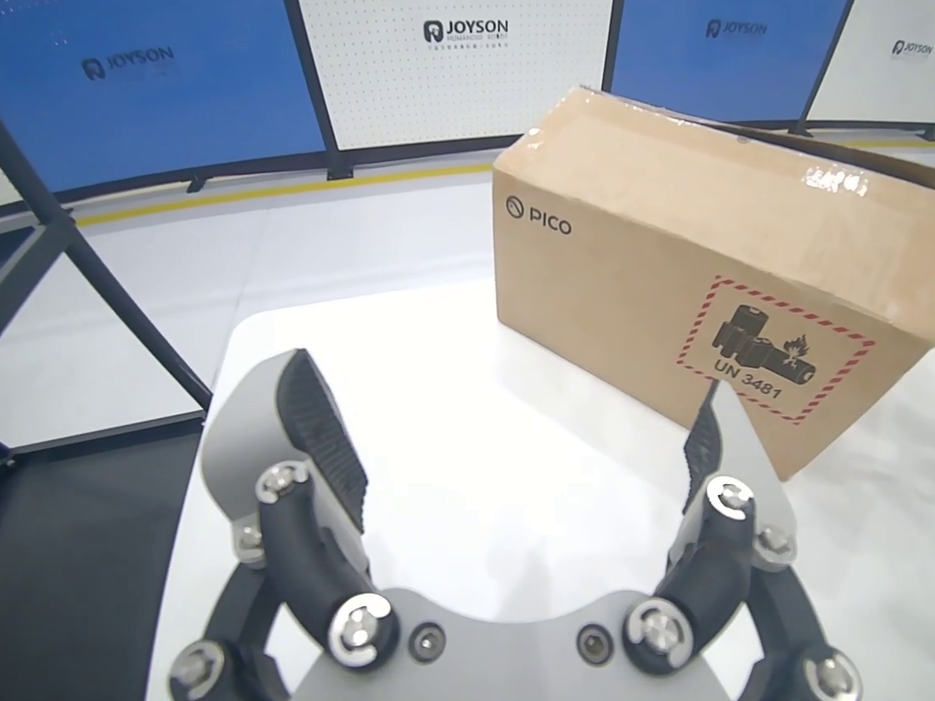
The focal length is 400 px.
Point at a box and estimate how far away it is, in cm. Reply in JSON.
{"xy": [669, 252], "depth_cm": 25.9}
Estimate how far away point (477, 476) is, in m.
0.32
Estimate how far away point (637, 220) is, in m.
0.26
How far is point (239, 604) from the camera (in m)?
0.07
